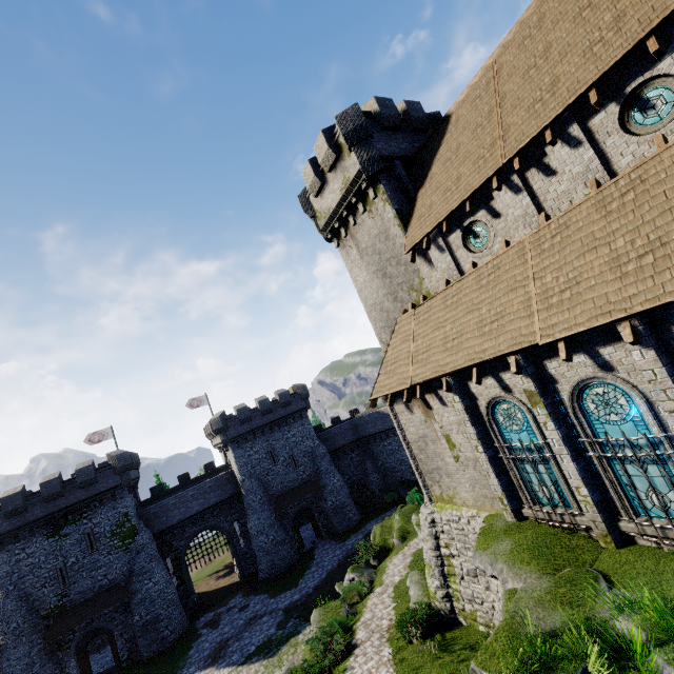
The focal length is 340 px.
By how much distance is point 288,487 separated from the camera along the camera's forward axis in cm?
3822

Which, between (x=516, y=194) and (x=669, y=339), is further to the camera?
(x=516, y=194)

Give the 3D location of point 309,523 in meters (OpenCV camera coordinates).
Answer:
(-3.71, 24.87, 44.84)

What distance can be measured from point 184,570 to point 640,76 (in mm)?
46395

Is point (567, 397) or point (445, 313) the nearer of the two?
point (567, 397)

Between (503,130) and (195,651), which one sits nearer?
(503,130)

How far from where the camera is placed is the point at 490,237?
1356cm

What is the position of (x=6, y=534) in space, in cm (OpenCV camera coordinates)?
(-2716, 1624, 2772)

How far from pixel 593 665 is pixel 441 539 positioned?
910 cm

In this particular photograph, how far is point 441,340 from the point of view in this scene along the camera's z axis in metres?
13.4

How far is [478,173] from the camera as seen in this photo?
13.0 metres

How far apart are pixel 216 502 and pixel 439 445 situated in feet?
104

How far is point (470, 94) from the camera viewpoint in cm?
1532

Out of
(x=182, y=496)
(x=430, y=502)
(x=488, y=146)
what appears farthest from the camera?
(x=182, y=496)

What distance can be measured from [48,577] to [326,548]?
79.4 feet

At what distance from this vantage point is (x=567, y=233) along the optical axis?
9547 mm

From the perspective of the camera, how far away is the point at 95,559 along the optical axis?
2970 centimetres

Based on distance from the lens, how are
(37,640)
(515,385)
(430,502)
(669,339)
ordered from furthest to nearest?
1. (37,640)
2. (430,502)
3. (515,385)
4. (669,339)

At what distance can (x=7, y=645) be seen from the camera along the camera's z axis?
2570 cm

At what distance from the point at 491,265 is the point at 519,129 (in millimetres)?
4659

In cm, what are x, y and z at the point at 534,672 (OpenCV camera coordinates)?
(398, 676, 679)

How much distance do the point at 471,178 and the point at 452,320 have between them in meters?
5.72

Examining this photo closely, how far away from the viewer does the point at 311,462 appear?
40.2 meters
